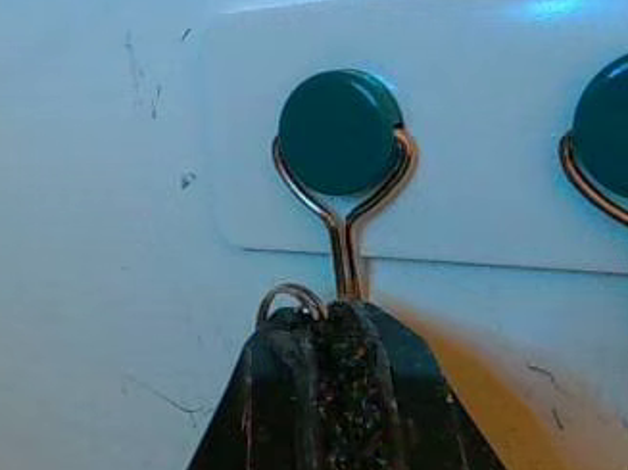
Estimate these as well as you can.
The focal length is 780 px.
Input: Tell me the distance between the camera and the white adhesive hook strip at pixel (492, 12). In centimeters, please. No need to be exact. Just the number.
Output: 11
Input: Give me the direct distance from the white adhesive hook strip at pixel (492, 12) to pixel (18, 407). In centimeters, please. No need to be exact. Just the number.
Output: 12
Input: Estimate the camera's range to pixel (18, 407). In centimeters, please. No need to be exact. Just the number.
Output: 16
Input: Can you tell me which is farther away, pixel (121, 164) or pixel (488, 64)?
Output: pixel (121, 164)
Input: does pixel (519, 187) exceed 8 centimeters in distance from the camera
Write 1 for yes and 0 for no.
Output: 1
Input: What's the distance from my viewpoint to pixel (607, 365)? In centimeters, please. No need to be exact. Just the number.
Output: 11
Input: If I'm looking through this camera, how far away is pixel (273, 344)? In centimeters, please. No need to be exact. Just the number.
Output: 9
